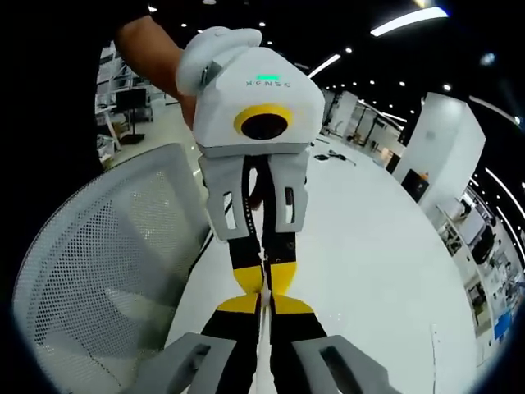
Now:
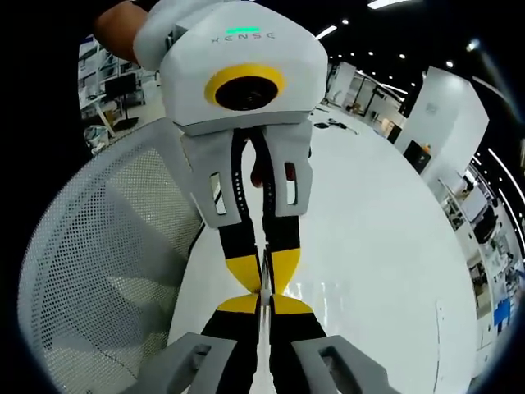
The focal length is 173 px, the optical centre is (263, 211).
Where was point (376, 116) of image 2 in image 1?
[376, 145]
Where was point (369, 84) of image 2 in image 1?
[370, 113]
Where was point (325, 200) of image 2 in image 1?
[322, 232]
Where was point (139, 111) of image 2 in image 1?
[146, 127]
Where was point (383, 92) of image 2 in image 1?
[383, 121]
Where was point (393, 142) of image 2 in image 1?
[391, 172]
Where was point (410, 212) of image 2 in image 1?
[406, 241]
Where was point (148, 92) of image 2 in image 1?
[157, 110]
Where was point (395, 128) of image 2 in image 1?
[394, 157]
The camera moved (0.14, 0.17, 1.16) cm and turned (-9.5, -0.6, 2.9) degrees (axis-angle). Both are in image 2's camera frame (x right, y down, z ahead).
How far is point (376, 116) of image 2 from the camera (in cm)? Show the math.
Match in image 1: (376, 145)
Lens distortion: too large to triangulate
Depth by eye ≈ 431.8 cm
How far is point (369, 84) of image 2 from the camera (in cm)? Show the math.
Match in image 1: (370, 113)
Lens distortion: too large to triangulate
Depth by eye ≈ 381.0 cm
